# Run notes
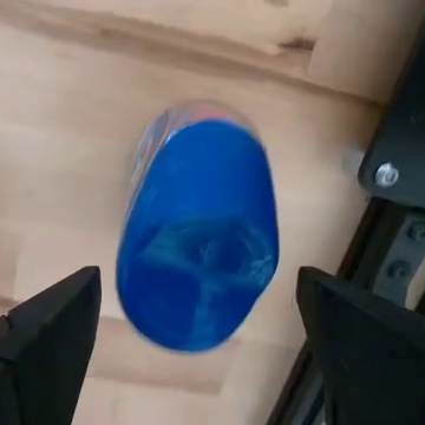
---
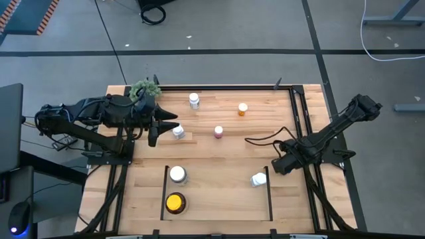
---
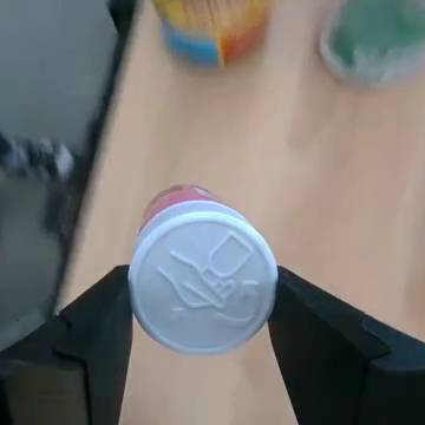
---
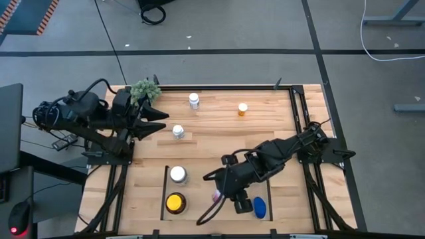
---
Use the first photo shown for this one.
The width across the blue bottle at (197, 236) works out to 3.8 centimeters.
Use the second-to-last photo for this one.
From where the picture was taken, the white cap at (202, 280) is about 9.6 centimeters away.
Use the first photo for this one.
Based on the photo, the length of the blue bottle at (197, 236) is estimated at 6.3 centimeters.
